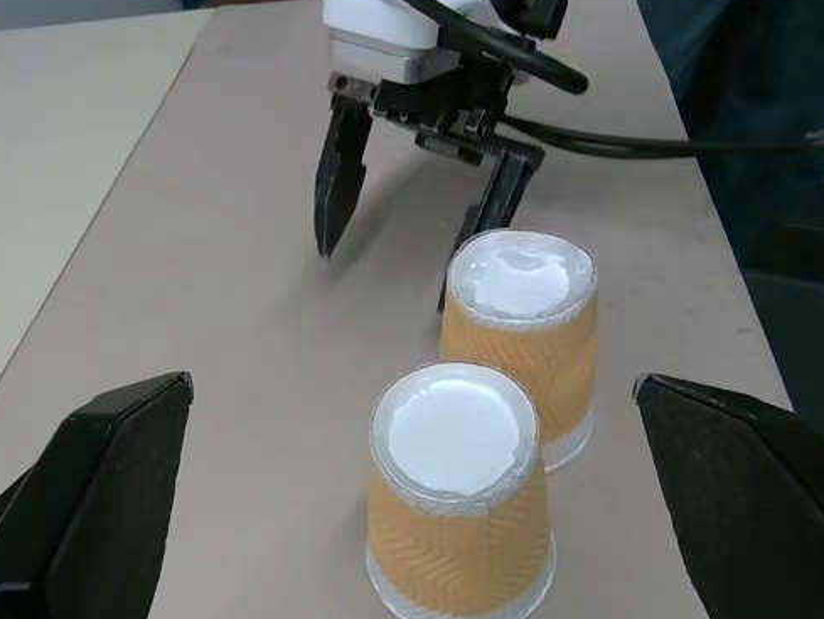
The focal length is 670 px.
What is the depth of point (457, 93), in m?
0.291
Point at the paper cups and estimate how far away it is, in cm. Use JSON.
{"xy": [462, 506], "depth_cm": 18.7}
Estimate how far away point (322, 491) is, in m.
0.281
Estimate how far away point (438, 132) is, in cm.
29.6
